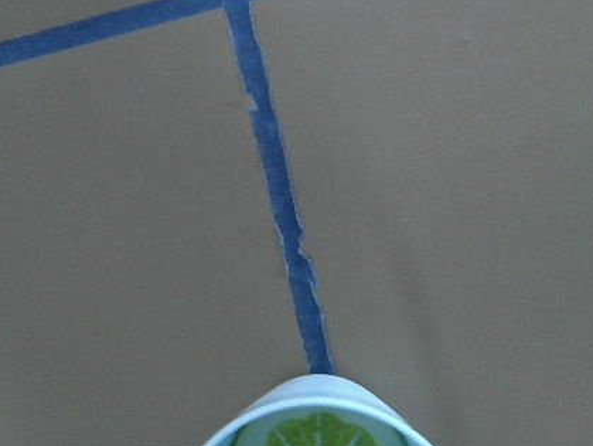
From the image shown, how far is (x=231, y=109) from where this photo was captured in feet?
0.81

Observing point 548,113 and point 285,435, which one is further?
point 548,113

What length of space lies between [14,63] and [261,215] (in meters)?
0.12

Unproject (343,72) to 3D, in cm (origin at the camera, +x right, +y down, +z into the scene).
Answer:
(1.8, -5.7, 24.6)

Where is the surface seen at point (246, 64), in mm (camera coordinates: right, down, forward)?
(-19, -61, 247)

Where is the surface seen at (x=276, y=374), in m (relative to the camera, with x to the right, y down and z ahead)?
(-0.007, 0.056, 0.244)

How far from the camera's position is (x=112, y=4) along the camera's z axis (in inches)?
9.82

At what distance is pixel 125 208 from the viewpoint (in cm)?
24.7

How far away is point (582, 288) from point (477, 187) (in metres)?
0.05

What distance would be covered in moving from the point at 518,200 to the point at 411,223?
1.55 inches

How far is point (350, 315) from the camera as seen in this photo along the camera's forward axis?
0.798 ft

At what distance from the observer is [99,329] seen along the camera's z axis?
0.25 m

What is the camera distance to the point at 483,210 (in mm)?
243

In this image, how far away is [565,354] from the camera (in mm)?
240

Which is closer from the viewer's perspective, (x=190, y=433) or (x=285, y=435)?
(x=285, y=435)

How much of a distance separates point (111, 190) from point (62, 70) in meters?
0.05

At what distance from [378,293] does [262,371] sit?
0.05 m

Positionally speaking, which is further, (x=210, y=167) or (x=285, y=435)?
(x=210, y=167)

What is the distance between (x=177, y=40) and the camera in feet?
0.81

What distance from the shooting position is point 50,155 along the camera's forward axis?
0.816 ft

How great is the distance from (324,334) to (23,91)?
15.0cm
